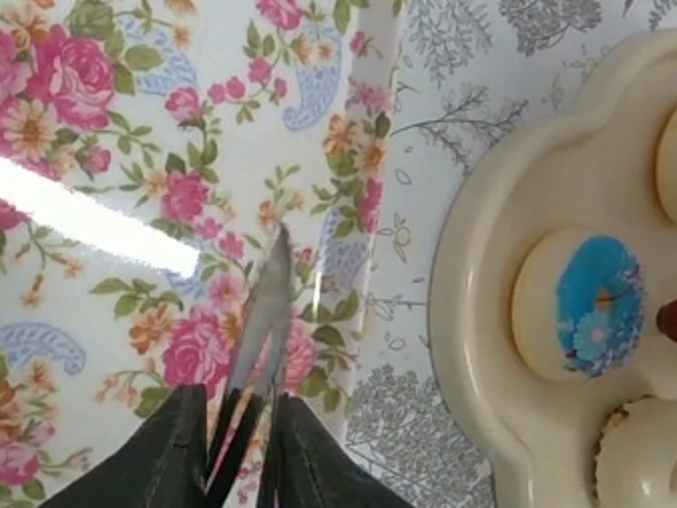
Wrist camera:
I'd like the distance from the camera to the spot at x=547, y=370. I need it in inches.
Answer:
approx. 13.9 inches
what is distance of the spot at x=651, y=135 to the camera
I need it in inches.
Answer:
approx. 16.2 inches
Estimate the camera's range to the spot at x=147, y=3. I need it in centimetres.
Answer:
approx. 24.6 centimetres
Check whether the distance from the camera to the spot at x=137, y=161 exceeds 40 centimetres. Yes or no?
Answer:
no
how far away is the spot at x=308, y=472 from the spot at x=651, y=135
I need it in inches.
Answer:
approx. 14.2 inches
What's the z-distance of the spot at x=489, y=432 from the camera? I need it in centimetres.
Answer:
approx. 34.3 centimetres
